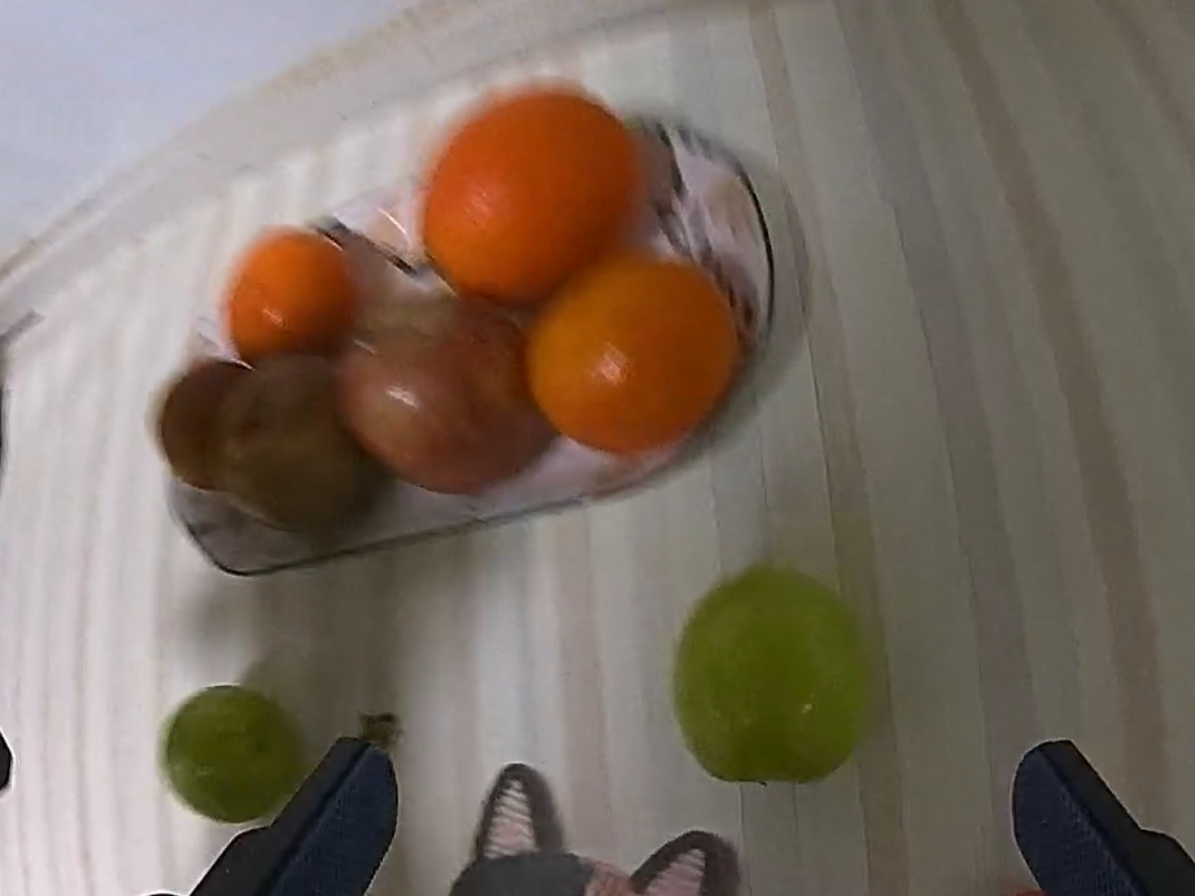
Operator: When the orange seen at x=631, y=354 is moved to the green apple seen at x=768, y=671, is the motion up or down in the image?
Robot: down
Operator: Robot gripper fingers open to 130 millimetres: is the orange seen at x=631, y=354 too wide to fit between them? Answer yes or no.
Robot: No
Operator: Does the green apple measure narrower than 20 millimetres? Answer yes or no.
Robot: No
